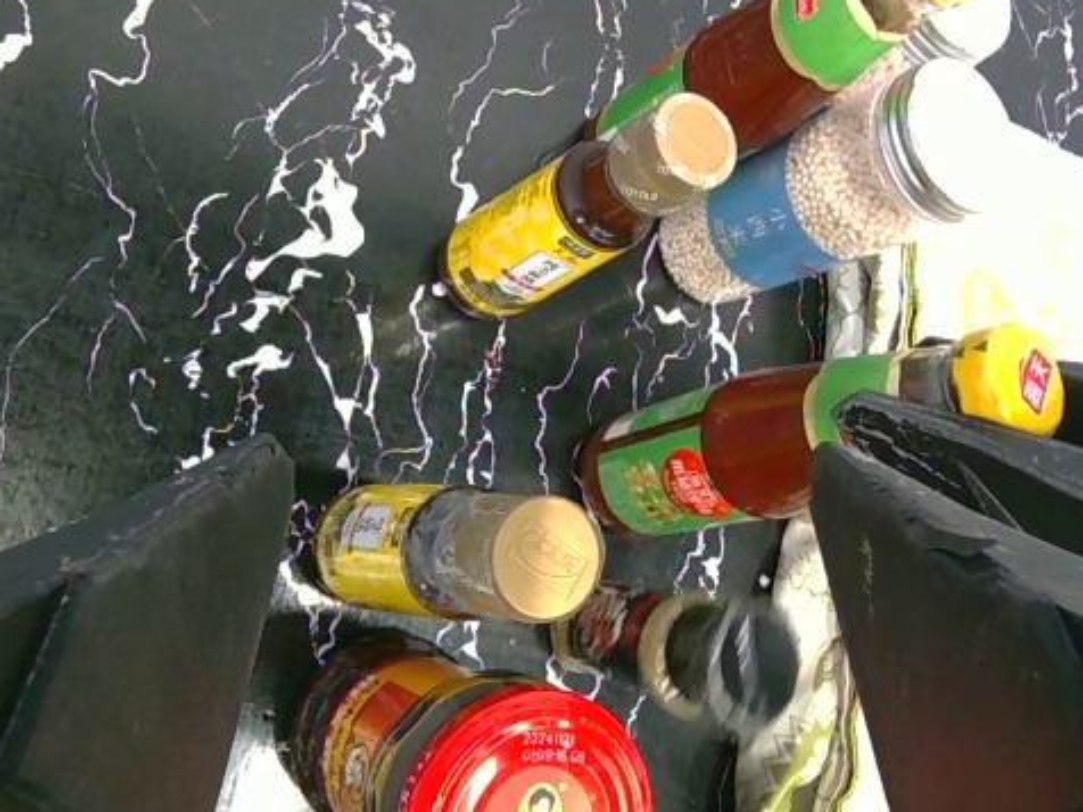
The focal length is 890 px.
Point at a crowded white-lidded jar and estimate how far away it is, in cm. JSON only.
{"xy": [906, 155], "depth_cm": 29.8}
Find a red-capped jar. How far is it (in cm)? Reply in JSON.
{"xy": [465, 776], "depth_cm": 20.1}
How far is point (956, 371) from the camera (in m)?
0.236
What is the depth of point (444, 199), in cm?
37.4
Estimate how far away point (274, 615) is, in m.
0.314
